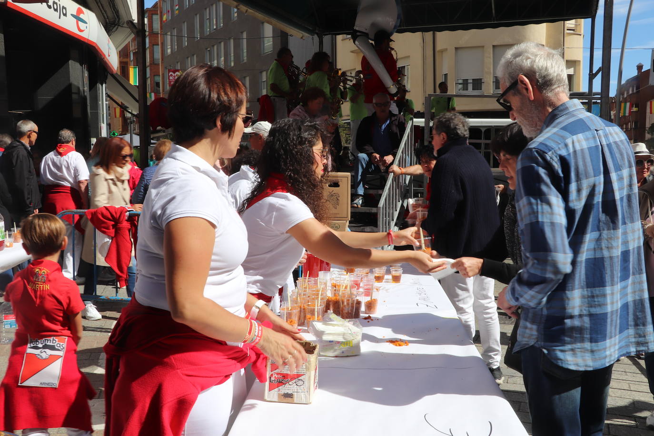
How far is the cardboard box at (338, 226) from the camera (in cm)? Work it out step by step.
Opposite edges: (327, 225), (348, 225)
True size ~ 23.2 cm
Size in the image = 348 - 327 = 21 px
Focal length ~ 540 px
Distance = focal length * true size / size in the image = 540 * 23.2 / 21 = 596.6 cm
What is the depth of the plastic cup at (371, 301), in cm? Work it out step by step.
Opposite edges: (370, 288), (369, 315)
True size ~ 14.7 cm
Size in the image = sqrt((370 - 369)**2 + (315 - 288)**2) = 27 px
Distance = focal length * true size / size in the image = 540 * 14.7 / 27 = 294.0 cm
